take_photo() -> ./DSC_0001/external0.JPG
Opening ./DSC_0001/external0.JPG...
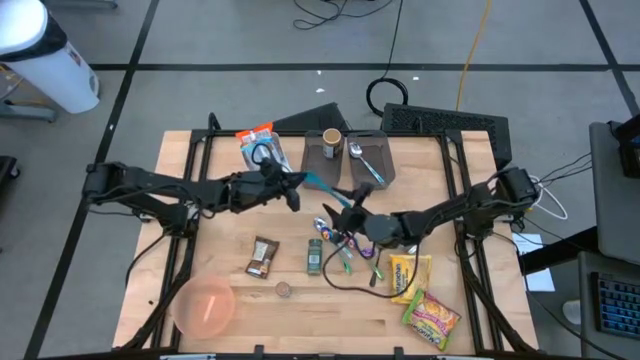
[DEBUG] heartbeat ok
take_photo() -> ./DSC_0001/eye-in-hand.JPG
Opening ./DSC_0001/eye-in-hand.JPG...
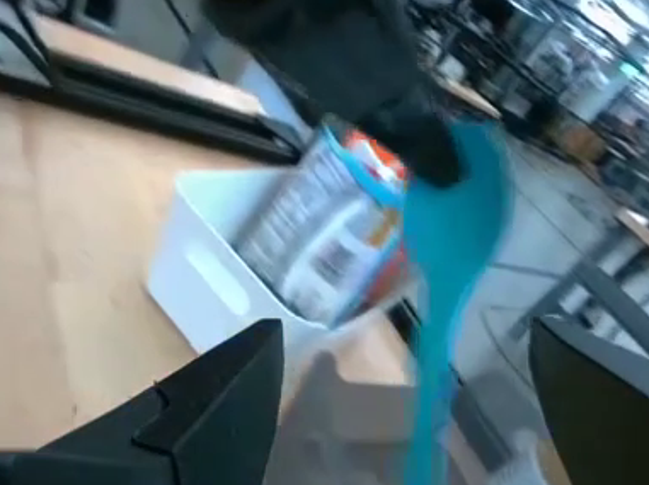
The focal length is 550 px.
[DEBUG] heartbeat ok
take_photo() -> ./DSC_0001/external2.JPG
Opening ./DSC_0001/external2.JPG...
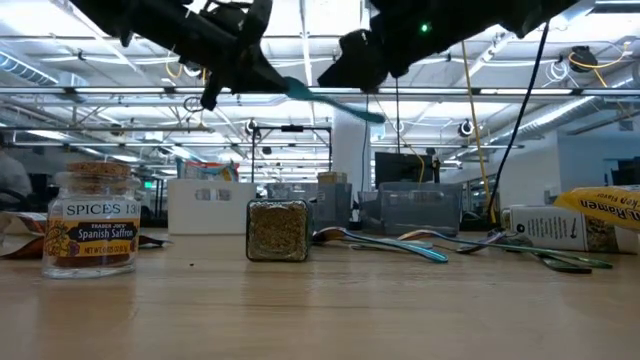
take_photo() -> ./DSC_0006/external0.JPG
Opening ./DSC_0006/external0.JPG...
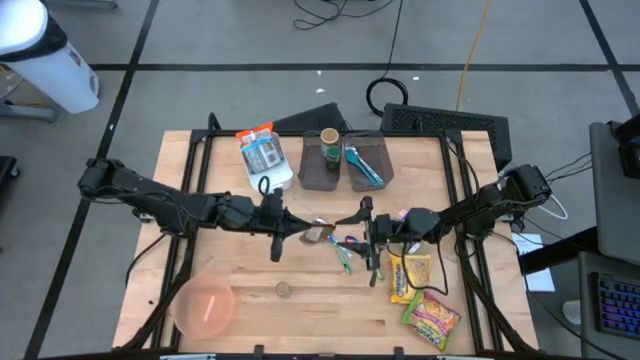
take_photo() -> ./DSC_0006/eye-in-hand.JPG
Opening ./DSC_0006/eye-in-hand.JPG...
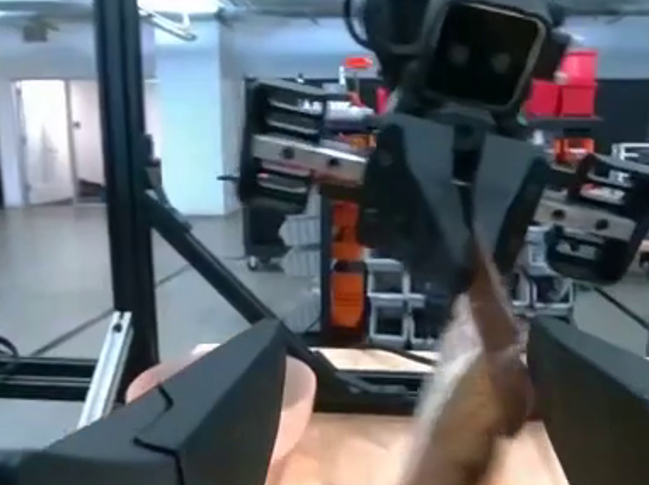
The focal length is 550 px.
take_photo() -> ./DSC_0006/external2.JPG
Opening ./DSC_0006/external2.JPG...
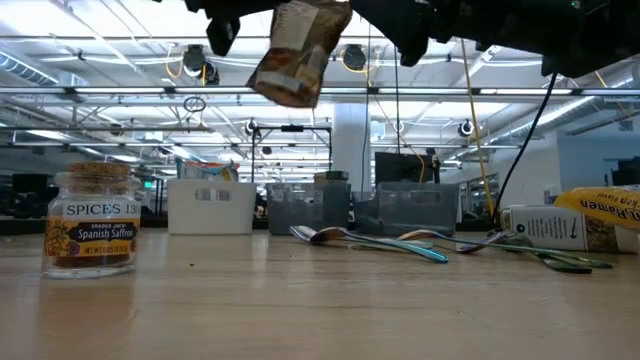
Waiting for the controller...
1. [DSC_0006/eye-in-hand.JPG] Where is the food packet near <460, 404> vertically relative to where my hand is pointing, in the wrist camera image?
Down 2.5 cm.
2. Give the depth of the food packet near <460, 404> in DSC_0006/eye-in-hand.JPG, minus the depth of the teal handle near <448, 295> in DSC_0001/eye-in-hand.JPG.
-3.6 cm.
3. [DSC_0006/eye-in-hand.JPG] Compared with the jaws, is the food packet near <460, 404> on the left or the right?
Right.
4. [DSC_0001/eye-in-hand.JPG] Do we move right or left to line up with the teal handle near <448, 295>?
Right.
